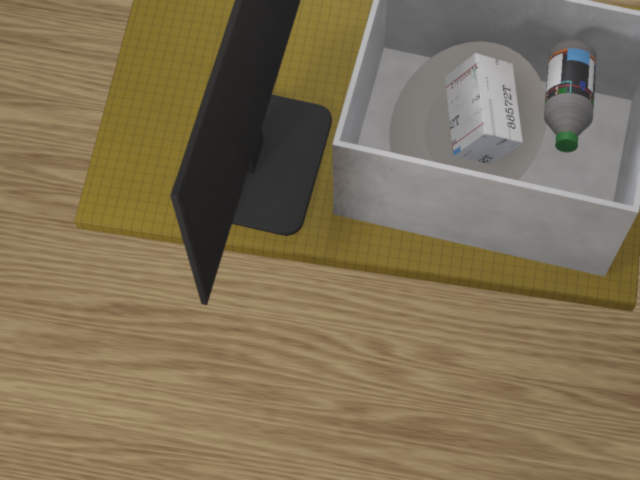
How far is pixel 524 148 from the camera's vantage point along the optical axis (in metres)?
1.748

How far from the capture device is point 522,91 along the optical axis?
69.64 inches

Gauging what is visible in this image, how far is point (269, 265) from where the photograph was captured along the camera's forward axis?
2560 mm

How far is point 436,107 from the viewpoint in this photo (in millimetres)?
1843

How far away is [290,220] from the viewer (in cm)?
182.9

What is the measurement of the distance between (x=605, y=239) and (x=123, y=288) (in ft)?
3.811

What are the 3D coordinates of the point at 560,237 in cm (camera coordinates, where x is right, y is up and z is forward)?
(32.8, 0.3, 171.9)

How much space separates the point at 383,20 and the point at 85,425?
3.451ft

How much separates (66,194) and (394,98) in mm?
969

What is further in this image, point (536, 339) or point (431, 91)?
point (536, 339)

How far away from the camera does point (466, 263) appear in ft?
5.935

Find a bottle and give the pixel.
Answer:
[570, 92]

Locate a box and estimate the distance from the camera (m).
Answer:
(483, 109), 1.691 m

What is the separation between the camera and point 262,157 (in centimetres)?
187.0

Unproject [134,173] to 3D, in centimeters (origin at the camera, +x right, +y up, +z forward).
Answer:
(-27.6, 9.9, 187.3)

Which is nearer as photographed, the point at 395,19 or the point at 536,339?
the point at 395,19

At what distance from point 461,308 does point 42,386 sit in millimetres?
841

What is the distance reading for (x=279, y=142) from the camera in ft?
6.165

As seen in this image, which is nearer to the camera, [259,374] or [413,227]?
[413,227]
